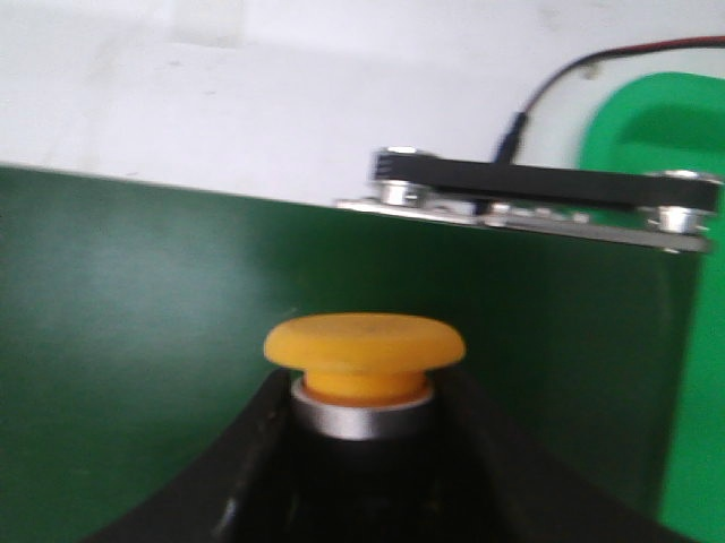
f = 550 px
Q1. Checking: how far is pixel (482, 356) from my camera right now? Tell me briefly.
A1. The z-distance from the camera to pixel (482, 356) is 175 millimetres.

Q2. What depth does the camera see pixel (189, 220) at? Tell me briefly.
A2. Pixel (189, 220) has a depth from the camera of 166 millimetres.

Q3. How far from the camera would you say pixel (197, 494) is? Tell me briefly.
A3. Looking through the camera, pixel (197, 494) is about 72 millimetres away.

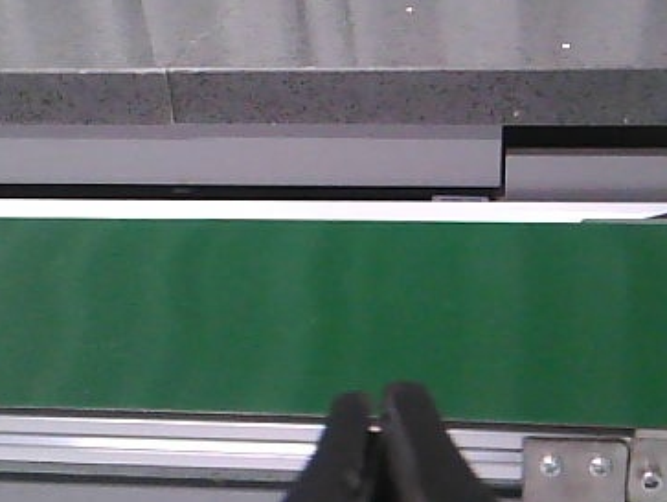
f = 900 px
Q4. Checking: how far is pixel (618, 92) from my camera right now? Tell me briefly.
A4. The z-distance from the camera to pixel (618, 92) is 556 millimetres.

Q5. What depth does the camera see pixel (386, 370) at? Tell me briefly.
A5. Pixel (386, 370) has a depth from the camera of 326 millimetres.

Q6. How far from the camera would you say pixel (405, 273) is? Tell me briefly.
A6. Looking through the camera, pixel (405, 273) is about 387 millimetres away.

